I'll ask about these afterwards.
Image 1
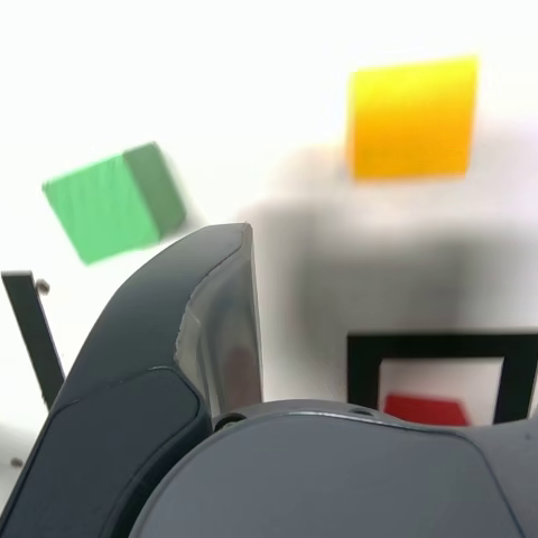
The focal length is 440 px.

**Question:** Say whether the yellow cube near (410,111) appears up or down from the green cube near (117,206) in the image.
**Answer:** up

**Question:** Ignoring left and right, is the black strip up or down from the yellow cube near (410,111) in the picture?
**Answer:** down

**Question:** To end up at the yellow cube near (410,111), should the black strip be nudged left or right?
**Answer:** right

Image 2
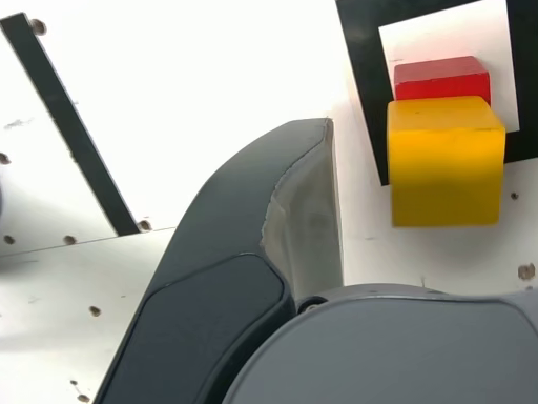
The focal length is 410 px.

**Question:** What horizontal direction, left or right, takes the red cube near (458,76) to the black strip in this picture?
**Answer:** left

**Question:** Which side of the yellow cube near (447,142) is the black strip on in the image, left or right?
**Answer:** left

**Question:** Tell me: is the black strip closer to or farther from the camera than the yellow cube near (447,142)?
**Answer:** farther

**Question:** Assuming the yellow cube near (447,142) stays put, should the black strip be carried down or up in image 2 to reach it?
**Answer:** down

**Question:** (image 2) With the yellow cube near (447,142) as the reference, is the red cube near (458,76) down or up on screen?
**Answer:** up

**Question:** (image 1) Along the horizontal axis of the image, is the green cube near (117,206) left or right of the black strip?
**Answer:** right

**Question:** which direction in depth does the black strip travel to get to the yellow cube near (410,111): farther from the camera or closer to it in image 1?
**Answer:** closer

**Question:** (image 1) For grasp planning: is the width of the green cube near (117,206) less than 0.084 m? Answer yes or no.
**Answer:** yes

